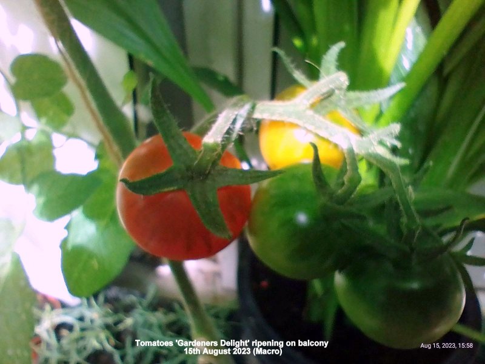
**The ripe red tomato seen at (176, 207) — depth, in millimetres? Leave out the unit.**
145

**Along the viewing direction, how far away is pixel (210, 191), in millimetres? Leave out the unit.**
140

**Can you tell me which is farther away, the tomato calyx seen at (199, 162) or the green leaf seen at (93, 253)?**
green leaf

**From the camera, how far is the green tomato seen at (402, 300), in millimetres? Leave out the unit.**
151

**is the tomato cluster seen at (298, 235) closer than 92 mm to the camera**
no

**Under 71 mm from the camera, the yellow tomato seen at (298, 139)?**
no

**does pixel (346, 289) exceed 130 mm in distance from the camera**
yes

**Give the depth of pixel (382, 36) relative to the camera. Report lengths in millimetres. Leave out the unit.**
197

